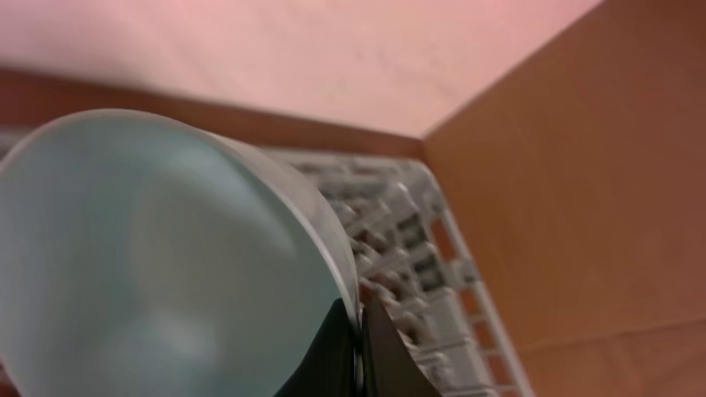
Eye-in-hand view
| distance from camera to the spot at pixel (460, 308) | 17 in. |
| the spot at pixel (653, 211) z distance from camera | 17 in. |
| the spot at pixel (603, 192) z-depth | 19 in. |
